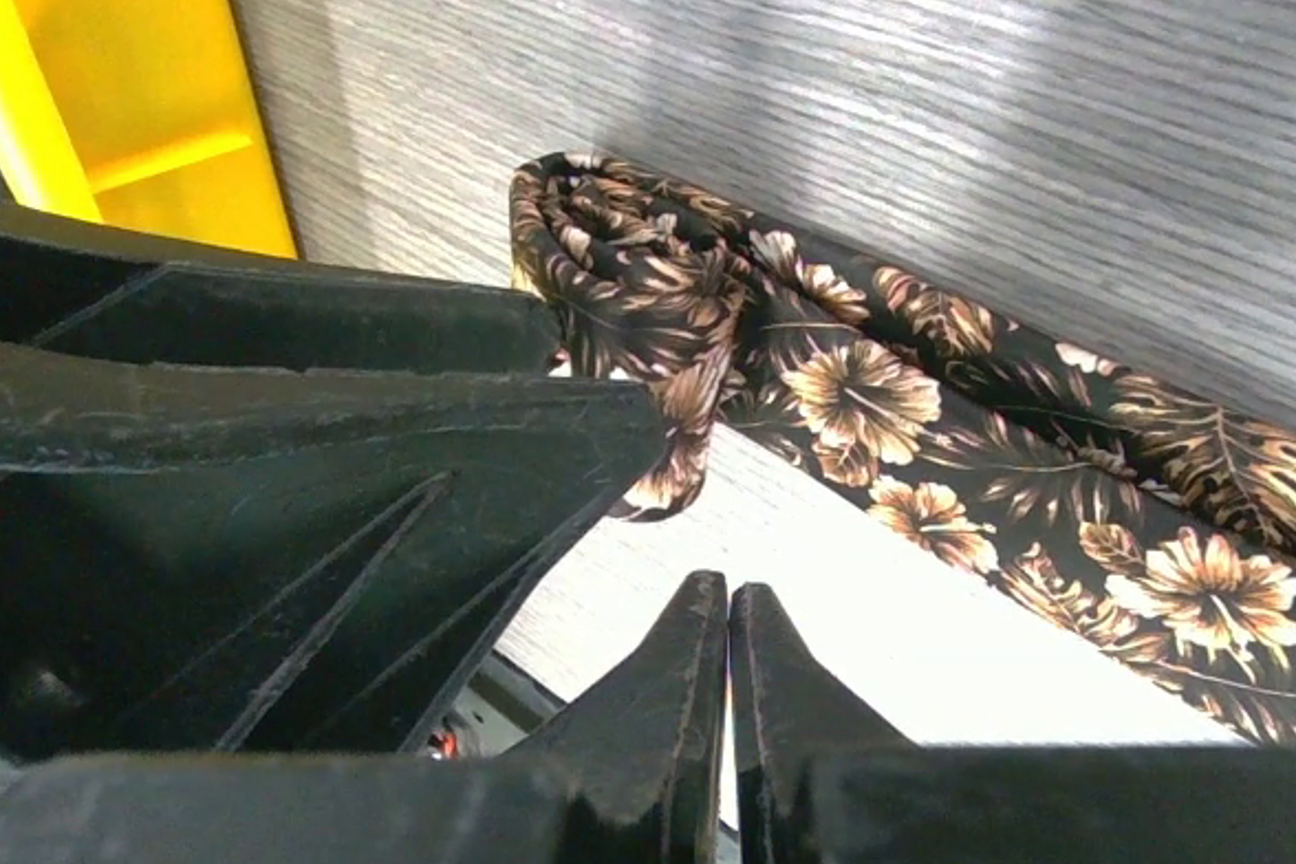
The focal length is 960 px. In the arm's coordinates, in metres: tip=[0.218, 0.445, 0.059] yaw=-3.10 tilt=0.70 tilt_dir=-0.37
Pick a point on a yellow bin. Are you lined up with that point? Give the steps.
Yellow bin: pixel (109, 73)
Spot straight below the gripper: (846, 490)
Gap right in the picture ≈ -0.168 m
Gap up in the picture ≈ 0.056 m
Picture right, in the arm's axes = (cos(yaw), sin(yaw)) = (cos(-3.10), sin(-3.10)) = (-0.999, -0.042)
Picture up, in the arm's axes = (-sin(yaw), cos(yaw)) = (0.042, -0.999)
Move = gap right × picture right + gap up × picture up = -0.168 × (-0.999, -0.042) + 0.056 × (0.042, -0.999) = (0.170, -0.049) m
New position = tip + move = (0.218, 0.445) + (0.170, -0.049) = (0.388, 0.396) m
Distance to move = √(0.170² + (-0.049)²) = 0.177 m
Lined up (within 0.02 m)? 0.177 ≥ 0.02, so no
